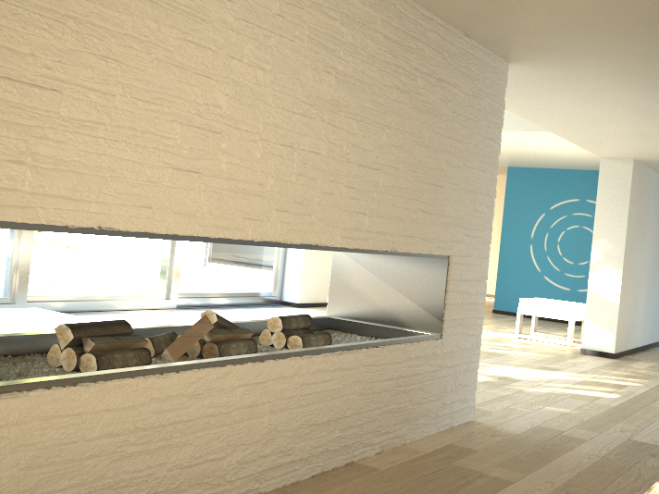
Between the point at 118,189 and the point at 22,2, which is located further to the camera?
the point at 118,189

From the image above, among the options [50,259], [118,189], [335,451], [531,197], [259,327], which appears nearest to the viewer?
[118,189]

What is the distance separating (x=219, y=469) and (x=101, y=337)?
57 centimetres

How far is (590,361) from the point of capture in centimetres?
760

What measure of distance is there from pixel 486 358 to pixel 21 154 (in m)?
5.65

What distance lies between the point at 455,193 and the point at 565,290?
817cm

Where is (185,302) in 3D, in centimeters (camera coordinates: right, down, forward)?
(-151, 59, 867)

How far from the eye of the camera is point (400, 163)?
3.50 metres

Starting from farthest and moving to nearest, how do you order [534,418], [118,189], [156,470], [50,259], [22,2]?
[50,259] > [534,418] > [156,470] > [118,189] > [22,2]

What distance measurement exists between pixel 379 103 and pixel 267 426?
1.35 meters

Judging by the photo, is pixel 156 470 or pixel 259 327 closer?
pixel 156 470

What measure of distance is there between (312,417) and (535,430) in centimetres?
174

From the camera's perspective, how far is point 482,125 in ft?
13.8

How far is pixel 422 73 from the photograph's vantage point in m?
3.60

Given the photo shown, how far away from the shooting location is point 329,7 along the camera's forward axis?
2.96 meters

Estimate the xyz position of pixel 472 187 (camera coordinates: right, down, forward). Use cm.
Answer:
(73, -30, 416)

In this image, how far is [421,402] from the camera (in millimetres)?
3893

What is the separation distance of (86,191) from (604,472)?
2663 mm

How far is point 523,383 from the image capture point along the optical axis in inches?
233

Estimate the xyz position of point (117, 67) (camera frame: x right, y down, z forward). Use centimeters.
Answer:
(-56, -47, 216)

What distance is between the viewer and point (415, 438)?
3880mm

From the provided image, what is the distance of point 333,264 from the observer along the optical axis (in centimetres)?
440
